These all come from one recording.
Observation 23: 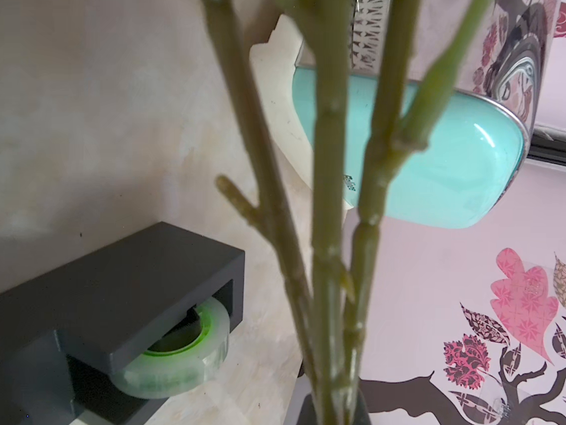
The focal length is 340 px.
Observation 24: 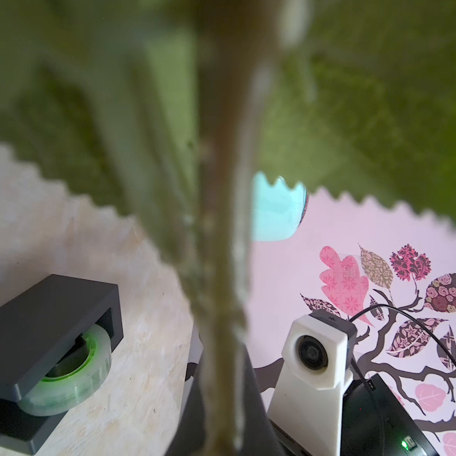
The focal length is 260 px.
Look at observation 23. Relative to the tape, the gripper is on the right.
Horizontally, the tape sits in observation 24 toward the left.
